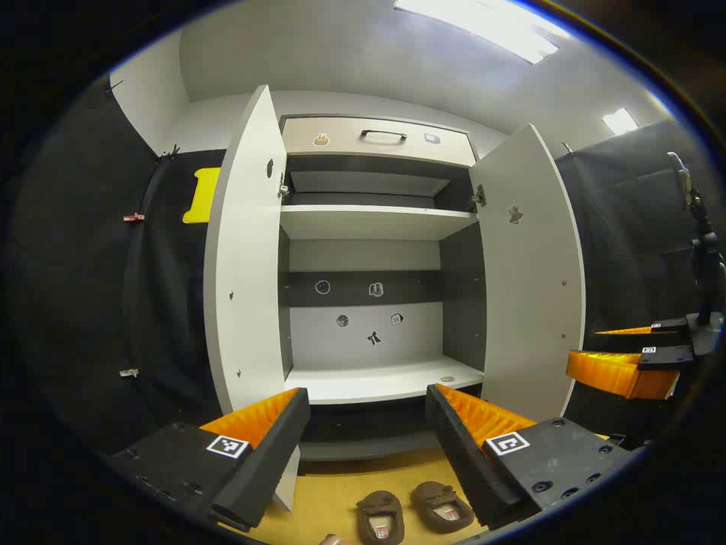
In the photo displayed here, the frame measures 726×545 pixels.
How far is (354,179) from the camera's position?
26.80 inches

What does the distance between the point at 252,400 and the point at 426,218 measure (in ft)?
1.800

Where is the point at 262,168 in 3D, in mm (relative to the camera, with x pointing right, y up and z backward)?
(-162, 192, -334)

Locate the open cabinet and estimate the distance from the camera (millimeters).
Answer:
(373, 227), 639 millimeters

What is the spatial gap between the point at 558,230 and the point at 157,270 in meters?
1.264

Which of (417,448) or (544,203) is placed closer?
(544,203)

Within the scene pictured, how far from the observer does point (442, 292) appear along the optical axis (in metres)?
0.748

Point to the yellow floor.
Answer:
(327, 492)

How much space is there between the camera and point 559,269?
0.295 meters

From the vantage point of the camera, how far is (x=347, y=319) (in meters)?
0.708

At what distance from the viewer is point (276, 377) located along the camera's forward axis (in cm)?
36.8

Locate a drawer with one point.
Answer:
(378, 139)

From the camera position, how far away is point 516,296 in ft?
1.326

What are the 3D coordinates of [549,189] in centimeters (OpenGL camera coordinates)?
(31.7, 16.3, -29.8)

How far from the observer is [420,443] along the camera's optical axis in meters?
0.446

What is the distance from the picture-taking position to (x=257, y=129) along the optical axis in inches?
10.62

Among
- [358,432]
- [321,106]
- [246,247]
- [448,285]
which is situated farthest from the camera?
[321,106]

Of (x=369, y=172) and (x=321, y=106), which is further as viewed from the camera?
(x=321, y=106)

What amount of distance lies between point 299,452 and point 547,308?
63.4cm

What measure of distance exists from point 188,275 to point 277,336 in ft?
2.321
